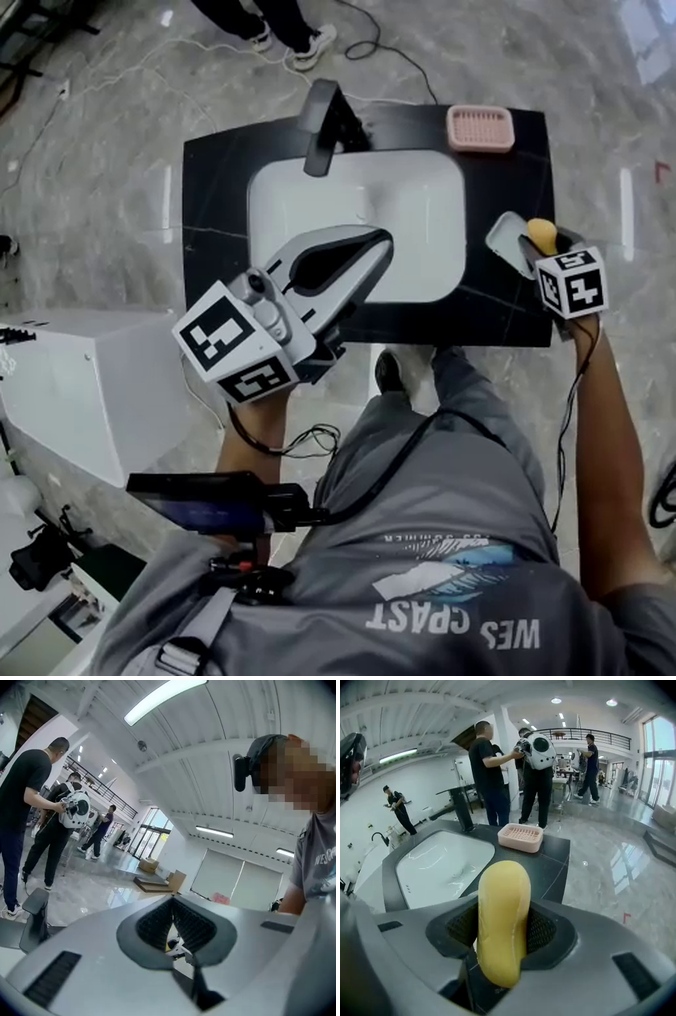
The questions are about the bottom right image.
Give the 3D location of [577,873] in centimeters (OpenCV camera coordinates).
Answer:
(80.8, 29.7, 100.9)

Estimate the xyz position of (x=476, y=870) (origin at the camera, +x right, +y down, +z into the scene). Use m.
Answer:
(-0.081, 0.059, 0.247)

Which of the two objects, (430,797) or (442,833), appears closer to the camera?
(442,833)

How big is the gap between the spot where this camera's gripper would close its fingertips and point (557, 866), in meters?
0.17

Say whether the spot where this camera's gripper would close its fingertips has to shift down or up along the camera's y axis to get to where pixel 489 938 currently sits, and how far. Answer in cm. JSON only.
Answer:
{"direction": "down", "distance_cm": 2.4}

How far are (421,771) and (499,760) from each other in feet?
14.66

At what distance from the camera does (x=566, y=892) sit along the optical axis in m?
0.89

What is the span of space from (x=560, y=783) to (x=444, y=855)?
6.603 ft

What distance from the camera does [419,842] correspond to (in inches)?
16.33

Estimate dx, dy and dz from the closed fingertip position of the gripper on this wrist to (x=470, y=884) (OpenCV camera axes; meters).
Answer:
(-0.073, 0.034, 0.109)

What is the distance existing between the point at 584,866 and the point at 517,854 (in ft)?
4.01

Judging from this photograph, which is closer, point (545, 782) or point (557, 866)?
point (557, 866)

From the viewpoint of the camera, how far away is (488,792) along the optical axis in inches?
41.18

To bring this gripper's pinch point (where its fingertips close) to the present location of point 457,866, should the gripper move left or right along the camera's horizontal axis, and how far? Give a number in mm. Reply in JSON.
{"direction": "left", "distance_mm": 133}

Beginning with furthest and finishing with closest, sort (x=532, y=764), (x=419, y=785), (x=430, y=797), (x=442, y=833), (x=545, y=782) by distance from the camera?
(x=430, y=797) > (x=419, y=785) > (x=545, y=782) > (x=532, y=764) > (x=442, y=833)

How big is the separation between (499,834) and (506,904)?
0.766 ft

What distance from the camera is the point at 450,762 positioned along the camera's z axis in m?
3.40

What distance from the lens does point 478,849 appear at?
0.31 meters

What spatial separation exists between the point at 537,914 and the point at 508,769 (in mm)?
2728

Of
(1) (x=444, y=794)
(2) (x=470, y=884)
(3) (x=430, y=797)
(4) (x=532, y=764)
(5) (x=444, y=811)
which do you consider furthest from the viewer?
(1) (x=444, y=794)

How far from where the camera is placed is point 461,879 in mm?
231

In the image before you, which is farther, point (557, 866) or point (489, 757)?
point (489, 757)

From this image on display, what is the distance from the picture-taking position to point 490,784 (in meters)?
0.99

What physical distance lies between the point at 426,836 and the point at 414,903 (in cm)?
39.7

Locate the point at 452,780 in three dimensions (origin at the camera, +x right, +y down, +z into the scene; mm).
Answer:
(-2688, -3349, 3898)

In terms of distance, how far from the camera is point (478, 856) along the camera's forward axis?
285mm

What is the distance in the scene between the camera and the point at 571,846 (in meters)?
1.33
